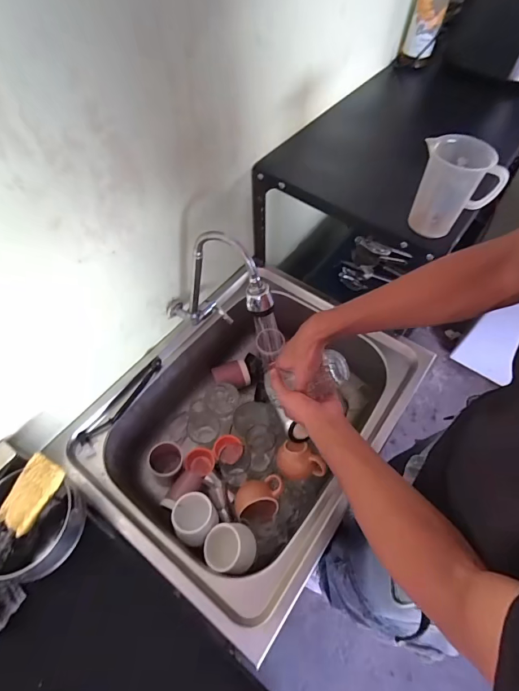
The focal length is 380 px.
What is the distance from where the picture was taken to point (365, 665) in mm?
1137

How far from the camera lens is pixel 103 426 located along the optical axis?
71.0 cm

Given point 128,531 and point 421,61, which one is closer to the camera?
point 128,531

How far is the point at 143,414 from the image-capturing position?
77.6cm

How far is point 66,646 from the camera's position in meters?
0.68

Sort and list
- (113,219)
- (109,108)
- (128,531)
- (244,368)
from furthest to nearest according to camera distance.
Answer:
(244,368), (128,531), (113,219), (109,108)

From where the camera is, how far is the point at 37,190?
1.383ft

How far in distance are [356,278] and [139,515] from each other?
30.04 inches

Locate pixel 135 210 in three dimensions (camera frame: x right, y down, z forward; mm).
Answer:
(-188, -206, 566)

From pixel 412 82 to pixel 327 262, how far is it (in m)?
0.51

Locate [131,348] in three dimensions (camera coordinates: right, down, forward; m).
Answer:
(-0.250, 0.005, 0.732)

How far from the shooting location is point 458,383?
1616 mm

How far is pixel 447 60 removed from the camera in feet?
3.16

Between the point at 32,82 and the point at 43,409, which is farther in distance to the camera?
the point at 43,409

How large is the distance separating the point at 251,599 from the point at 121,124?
0.68 metres

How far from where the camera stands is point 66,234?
47.8 cm

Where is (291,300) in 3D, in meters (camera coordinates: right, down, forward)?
(0.077, -0.110, 0.901)

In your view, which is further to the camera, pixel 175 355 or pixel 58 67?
pixel 175 355

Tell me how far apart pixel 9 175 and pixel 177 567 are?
57.4 cm

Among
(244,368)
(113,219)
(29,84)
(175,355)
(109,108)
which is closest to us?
(29,84)

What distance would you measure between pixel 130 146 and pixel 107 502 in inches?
21.56

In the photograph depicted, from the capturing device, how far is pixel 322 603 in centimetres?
121.8

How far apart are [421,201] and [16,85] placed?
1.936 ft
